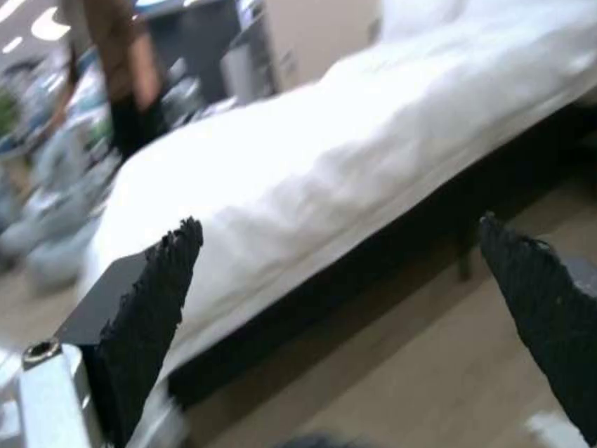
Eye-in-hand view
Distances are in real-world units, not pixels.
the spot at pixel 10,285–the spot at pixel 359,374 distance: 355 centimetres
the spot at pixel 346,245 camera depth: 85 centimetres
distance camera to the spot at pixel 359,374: 100 centimetres
